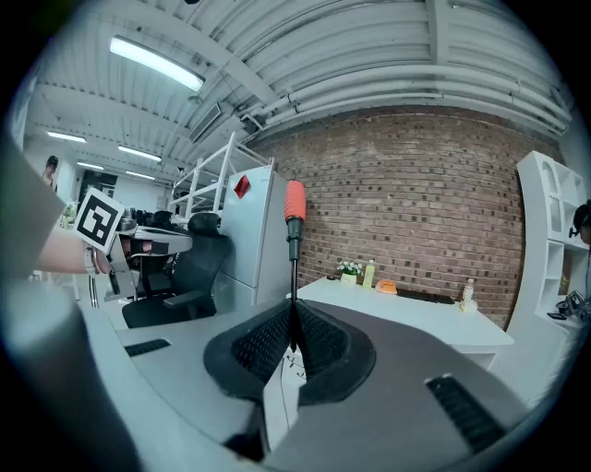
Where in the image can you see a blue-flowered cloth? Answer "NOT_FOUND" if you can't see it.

NOT_FOUND

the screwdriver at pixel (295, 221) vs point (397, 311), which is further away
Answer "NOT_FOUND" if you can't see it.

Point (397, 311).

